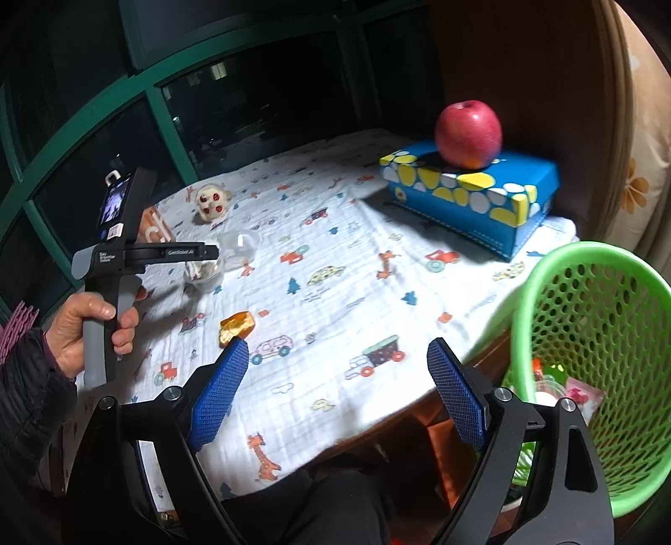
**Depth of point (122, 253) from the viewer? Give it in centimeters. A rough figure will do. Answer in JSON.**
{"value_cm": 17}

**how far is it point (169, 207) to point (457, 179)
Give it in centimeters. A rough figure will do. Answer in JSON.**
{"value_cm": 75}

**Estimate, in the real 3D scene, the distance from point (283, 304) to point (122, 253). Give it in centimeters. A rough figure will do. Answer in JSON.**
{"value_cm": 19}

**Estimate how far from the lens point (457, 179) is. Give it in centimeters. A rough figure will do. Answer in JSON.**
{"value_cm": 25}

**Point (323, 135) vs point (169, 207), which is nearer the lens? Answer in JSON.**
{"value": "point (169, 207)"}

**Can you tell how far point (283, 304) is from the camera? Give it in centimeters. A rough figure will do. Answer in JSON.**
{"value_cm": 30}

